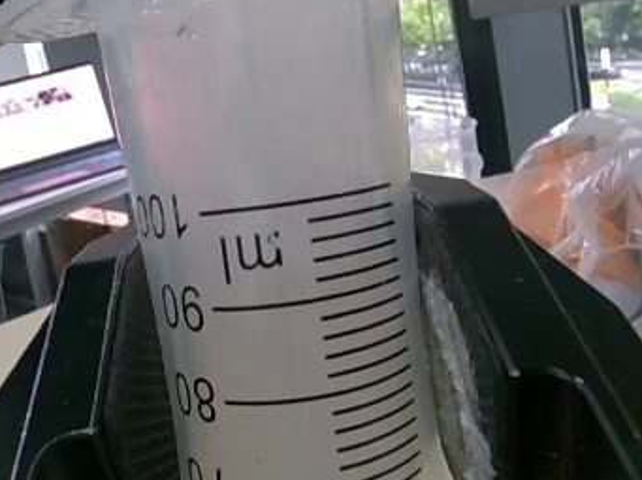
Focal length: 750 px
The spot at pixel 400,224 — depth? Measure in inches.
3.3

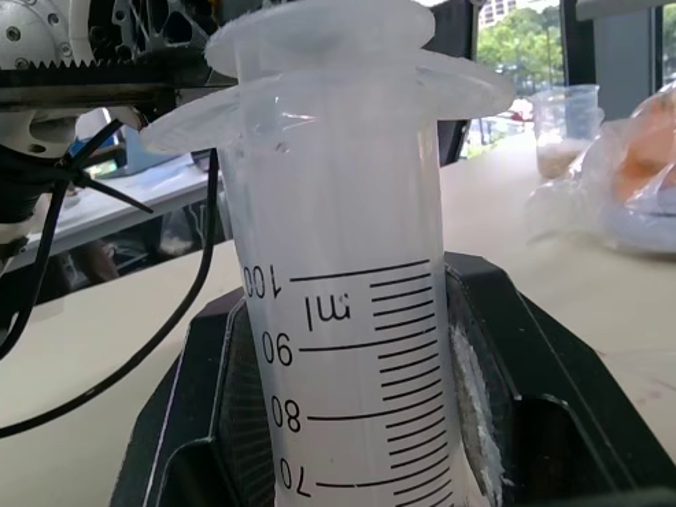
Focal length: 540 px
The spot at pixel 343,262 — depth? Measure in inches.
2.9

